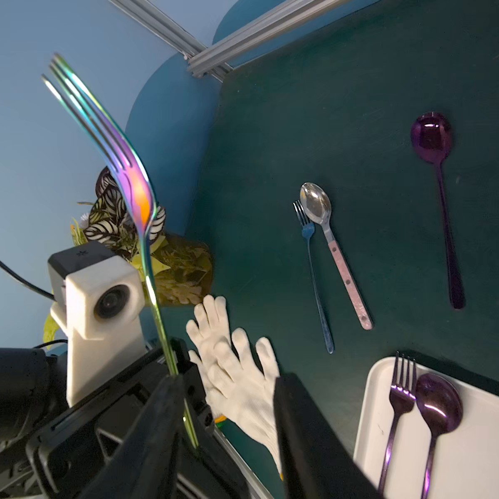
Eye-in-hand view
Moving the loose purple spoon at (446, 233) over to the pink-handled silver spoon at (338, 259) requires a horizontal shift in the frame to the left.
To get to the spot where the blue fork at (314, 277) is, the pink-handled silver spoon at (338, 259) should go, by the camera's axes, 2.2 cm left, 2.7 cm down and 3.4 cm forward.
